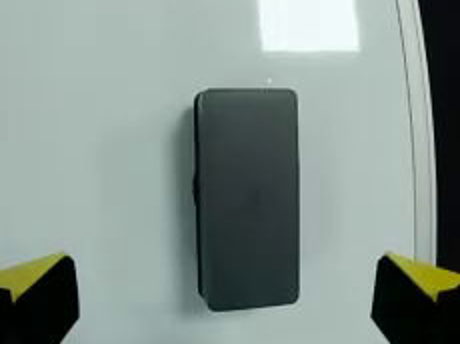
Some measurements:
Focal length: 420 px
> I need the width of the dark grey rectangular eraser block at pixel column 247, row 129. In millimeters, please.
47 mm.
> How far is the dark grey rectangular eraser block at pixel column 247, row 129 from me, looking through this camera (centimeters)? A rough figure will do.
19 cm.
